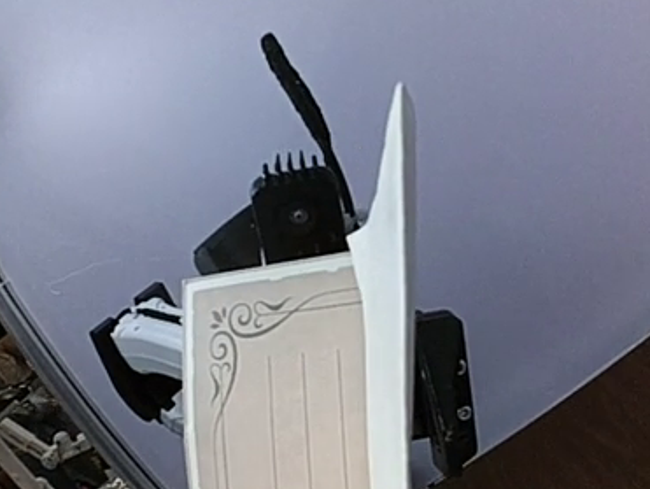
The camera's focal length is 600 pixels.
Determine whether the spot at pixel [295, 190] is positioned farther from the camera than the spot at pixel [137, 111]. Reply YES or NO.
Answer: NO.
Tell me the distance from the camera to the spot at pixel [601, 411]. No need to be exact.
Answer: 26 in.
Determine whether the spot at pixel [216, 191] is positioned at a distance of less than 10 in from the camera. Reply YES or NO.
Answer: NO.
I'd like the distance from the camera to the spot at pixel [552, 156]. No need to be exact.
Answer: 29 in.
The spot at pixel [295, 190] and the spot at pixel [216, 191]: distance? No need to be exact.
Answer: 19 in.
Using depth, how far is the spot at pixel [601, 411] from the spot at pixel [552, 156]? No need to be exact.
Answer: 13 in.
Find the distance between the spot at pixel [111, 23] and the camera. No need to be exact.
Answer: 26 in.
